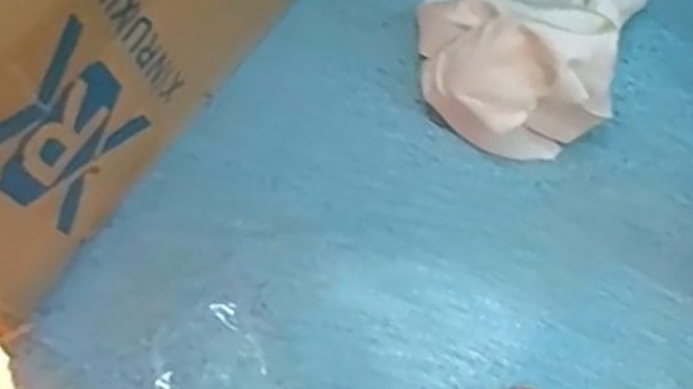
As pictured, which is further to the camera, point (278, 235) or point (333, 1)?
point (333, 1)

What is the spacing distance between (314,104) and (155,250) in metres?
0.085

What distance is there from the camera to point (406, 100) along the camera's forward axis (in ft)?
1.193

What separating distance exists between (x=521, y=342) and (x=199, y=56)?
0.167 metres

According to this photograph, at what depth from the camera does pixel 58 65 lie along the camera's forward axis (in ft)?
0.871

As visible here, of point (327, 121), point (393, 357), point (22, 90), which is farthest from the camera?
point (327, 121)

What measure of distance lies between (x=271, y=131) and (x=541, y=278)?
0.415ft

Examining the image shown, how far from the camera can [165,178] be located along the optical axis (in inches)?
14.25

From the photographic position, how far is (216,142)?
36.3 centimetres

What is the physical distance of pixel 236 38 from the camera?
14.18 inches

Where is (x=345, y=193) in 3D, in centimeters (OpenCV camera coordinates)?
(0.1, -0.1, 34.9)

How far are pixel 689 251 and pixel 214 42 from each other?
8.22 inches

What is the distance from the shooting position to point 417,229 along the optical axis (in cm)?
34.2

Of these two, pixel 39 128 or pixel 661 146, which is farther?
pixel 661 146

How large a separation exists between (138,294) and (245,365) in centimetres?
5.0

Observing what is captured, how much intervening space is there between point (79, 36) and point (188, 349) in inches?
4.99

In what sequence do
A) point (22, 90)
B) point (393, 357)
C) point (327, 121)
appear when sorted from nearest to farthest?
point (22, 90)
point (393, 357)
point (327, 121)

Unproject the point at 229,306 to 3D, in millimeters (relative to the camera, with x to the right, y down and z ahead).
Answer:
(-42, 41, 338)

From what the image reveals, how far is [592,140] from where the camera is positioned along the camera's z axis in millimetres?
347

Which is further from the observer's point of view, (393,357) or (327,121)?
(327,121)

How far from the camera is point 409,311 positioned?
0.331 metres

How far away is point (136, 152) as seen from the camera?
343 millimetres

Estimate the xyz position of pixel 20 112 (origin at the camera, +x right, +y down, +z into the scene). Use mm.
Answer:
(-90, -24, 263)
